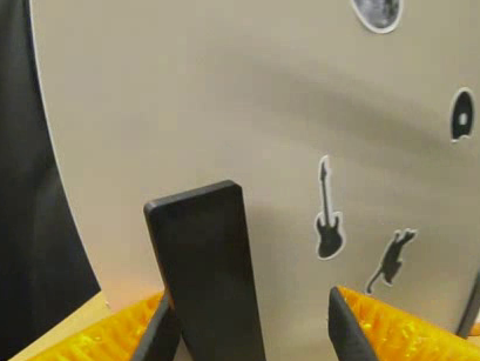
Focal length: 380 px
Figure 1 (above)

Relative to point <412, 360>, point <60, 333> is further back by 0.660 m.
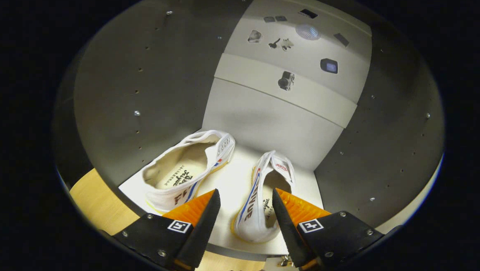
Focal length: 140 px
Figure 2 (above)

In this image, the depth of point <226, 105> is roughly 0.344 m.
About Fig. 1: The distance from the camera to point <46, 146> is 1.146 m.
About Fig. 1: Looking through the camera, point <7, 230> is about 1.051 m away.
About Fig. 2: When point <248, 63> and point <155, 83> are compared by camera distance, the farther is point <248, 63>.
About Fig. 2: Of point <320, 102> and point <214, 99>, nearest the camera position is point <320, 102>.
